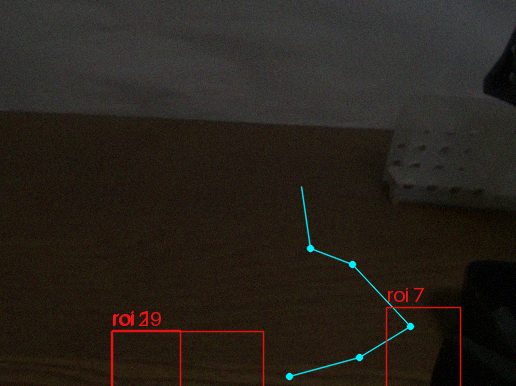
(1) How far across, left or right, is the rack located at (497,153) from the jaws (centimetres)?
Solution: right: 26.8
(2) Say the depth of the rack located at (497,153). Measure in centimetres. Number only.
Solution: 44.4
